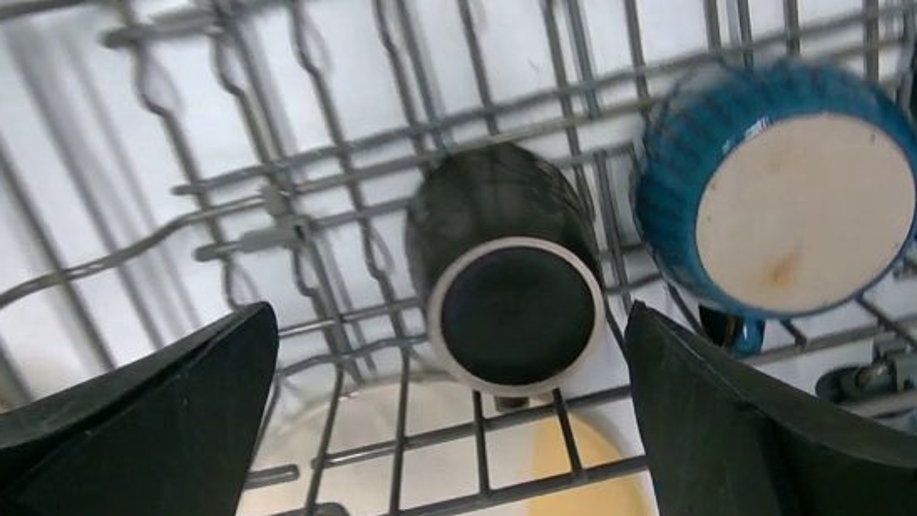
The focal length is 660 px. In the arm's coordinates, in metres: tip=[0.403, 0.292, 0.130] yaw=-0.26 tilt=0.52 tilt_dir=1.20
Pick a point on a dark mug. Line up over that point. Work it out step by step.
Dark mug: at (501, 240)
Going straight down, the gripper lands at: (446, 266)
Error right in the image ~ 0.015 m
Error up in the image ~ 0.007 m
Image right, in the arm's axes = (cos(yaw), sin(yaw)) = (cos(-0.26), sin(-0.26)) = (0.966, -0.257)
Image up, in the arm's axes = (-sin(yaw), cos(yaw)) = (0.257, 0.966)
Move = error right * image right + error up * image up = 0.015 * (0.966, -0.257) + 0.007 * (0.257, 0.966) = (0.016, 0.003) m
Target = tip + move = (0.403, 0.292) + (0.016, 0.003) = (0.419, 0.295) m
Length of the move = sqrt(0.016**2 + 0.003**2) = 0.016 m
Lined up to begin with (within 0.02 m)? 0.016 < 0.02, so yes
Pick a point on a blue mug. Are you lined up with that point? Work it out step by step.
Blue mug: at (780, 181)
Going straight down, the gripper lands at: (446, 266)
Error right in the image ~ 0.095 m
Error up in the image ~ 0.018 m
Image right, in the arm's axes = (cos(yaw), sin(yaw)) = (cos(-0.26), sin(-0.26)) = (0.966, -0.257)
Image up, in the arm's axes = (-sin(yaw), cos(yaw)) = (0.257, 0.966)
Move = error right * image right + error up * image up = 0.095 * (0.966, -0.257) + 0.018 * (0.257, 0.966) = (0.096, -0.007) m
Target = tip + move = (0.403, 0.292) + (0.096, -0.007) = (0.499, 0.285) m
Length of the move = sqrt(0.096**2 + (-0.007)**2) = 0.096 m
Lined up (within 0.02 m)? 0.096 >= 0.02, so no
